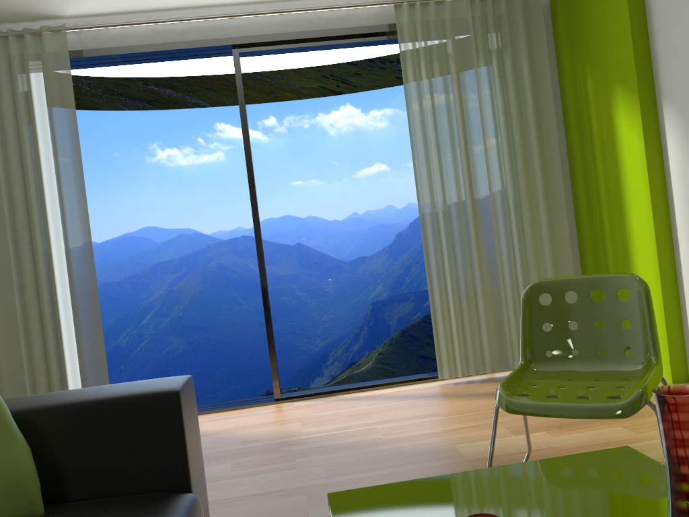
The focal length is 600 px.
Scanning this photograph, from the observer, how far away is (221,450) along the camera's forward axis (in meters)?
3.14

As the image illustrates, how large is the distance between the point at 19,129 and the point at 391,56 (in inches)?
293

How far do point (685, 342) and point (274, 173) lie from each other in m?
7.77

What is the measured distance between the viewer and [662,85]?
3284mm

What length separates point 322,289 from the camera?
1026 cm

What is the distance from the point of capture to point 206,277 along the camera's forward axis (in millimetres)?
9967

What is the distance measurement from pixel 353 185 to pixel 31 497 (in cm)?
901

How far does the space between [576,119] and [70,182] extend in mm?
3349

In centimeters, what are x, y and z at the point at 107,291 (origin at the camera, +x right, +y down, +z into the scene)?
(-371, 52, 936)

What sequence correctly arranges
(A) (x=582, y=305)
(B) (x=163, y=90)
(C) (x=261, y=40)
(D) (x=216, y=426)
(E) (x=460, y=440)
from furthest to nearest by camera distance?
(B) (x=163, y=90)
(C) (x=261, y=40)
(D) (x=216, y=426)
(E) (x=460, y=440)
(A) (x=582, y=305)

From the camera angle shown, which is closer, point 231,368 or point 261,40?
point 261,40

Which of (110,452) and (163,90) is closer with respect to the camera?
(110,452)

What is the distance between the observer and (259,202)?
33.3ft

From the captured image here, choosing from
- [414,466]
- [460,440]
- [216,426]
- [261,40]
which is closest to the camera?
[414,466]

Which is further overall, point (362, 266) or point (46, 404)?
point (362, 266)

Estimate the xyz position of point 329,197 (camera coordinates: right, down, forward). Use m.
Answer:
(-0.26, -1.05, 10.26)

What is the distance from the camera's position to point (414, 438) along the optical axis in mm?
2942

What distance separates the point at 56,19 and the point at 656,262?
3918 mm

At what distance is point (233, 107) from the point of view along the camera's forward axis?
33.2ft

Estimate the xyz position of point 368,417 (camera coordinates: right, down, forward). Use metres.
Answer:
(0.14, 0.91, 3.41)

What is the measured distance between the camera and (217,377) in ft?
32.7

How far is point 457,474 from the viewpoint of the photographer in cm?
153

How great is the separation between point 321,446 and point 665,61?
2.75m
